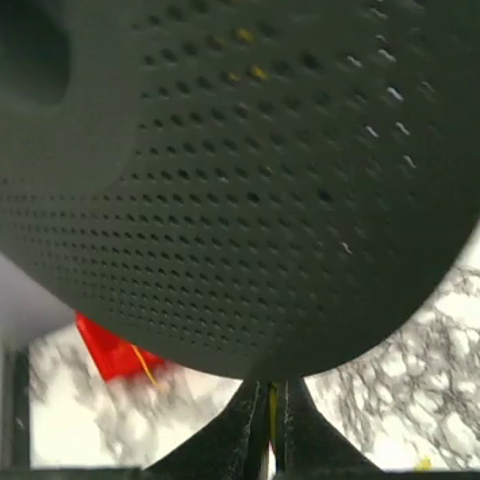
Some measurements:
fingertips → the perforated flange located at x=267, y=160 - 0.08 meters.
